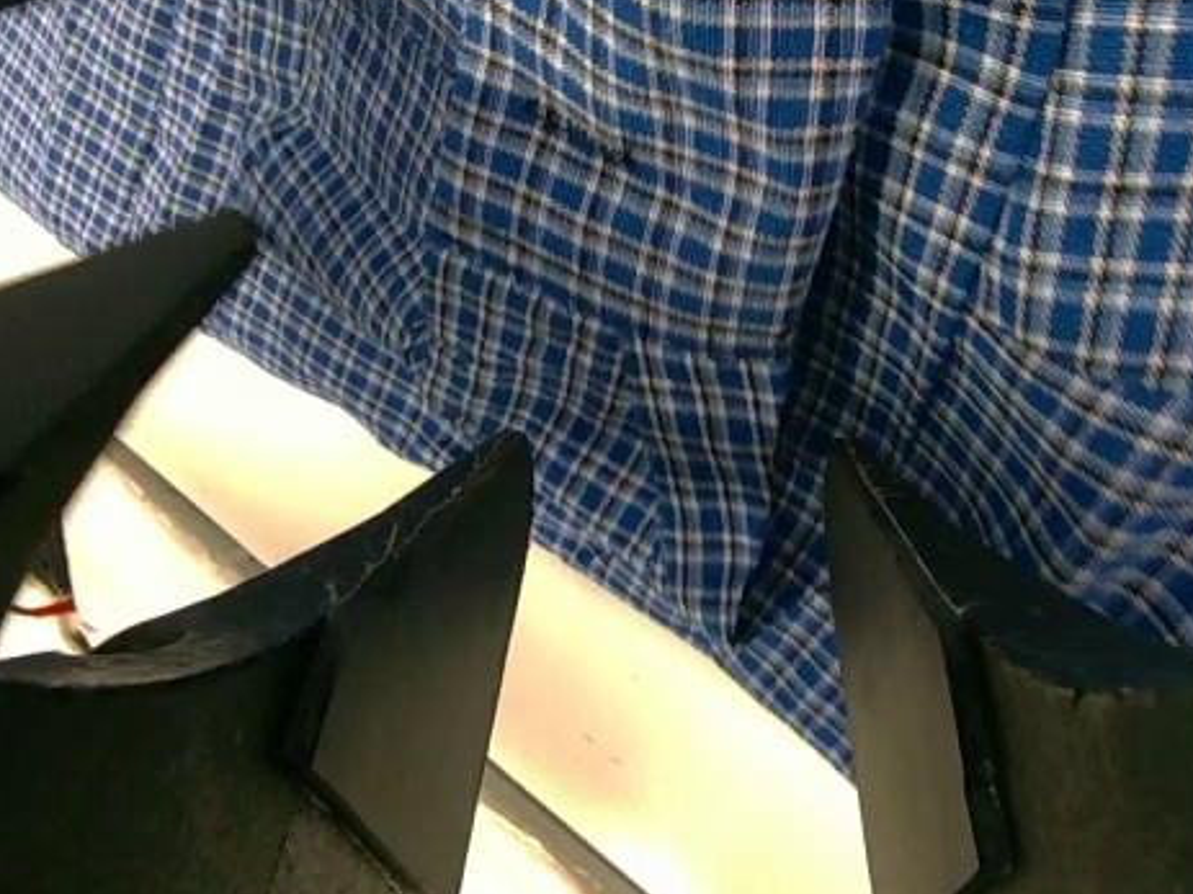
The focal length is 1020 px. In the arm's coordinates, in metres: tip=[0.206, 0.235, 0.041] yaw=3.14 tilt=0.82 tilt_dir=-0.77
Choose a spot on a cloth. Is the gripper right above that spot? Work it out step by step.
Cloth: pixel (1003, 104)
Spot straight below the gripper: (678, 457)
Offset right in the image ≈ 0.045 m
Offset up in the image ≈ 0.054 m
Image right, in the arm's axes = (cos(yaw), sin(yaw)) = (cos(3.14), sin(3.14)) = (-1.000, 0.002)
Image up, in the arm's axes = (-sin(yaw), cos(yaw)) = (-0.002, -1.000)
Move = offset right × image right + offset up × image up = 0.045 × (-1.000, 0.002) + 0.054 × (-0.002, -1.000) = (-0.045, -0.054) m
New position = tip + move = (0.206, 0.235) + (-0.045, -0.054) = (0.161, 0.181) m
Length of the move = √((-0.045)² + (-0.054)²) = 0.070 m
Lined up (within 0.02 m)? 0.070 ≥ 0.02, so no
